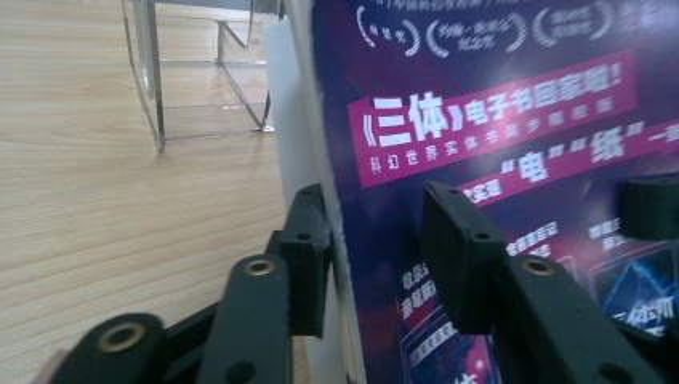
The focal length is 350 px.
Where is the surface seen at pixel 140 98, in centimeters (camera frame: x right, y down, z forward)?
(-15.7, -7.4, 27.3)

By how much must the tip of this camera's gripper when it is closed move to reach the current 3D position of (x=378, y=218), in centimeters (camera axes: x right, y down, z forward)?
(0.0, 0.0, -2.3)

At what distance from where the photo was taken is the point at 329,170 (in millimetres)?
85

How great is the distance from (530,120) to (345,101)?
0.238ft

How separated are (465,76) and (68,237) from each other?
0.661 feet

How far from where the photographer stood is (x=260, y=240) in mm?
211

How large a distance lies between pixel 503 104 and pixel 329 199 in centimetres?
7.3

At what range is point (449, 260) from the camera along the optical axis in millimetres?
74

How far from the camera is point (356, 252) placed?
85 millimetres

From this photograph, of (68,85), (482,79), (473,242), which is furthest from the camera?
(68,85)

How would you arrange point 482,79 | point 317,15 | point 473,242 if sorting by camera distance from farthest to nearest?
point 482,79 → point 317,15 → point 473,242

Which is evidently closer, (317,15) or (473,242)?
(473,242)

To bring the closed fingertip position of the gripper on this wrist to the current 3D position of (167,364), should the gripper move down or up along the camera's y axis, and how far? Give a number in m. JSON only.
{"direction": "down", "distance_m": 0.023}

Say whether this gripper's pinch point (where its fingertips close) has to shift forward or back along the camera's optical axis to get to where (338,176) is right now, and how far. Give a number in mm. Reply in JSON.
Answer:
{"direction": "back", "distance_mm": 27}

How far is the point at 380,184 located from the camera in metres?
0.091

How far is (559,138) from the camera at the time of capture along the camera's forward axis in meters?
0.125

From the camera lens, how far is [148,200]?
0.208 m

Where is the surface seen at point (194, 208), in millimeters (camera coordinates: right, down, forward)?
(-88, 11, 213)

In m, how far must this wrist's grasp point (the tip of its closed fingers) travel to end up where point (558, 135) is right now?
0.075

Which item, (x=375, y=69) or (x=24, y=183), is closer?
(x=375, y=69)

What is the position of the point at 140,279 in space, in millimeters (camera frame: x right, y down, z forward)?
(-100, 44, 174)

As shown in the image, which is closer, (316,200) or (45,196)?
(316,200)

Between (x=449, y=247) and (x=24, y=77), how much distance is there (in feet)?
1.063

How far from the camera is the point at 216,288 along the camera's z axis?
18.2 cm

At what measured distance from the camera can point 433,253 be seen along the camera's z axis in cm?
8.3

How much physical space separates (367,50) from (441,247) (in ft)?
0.183
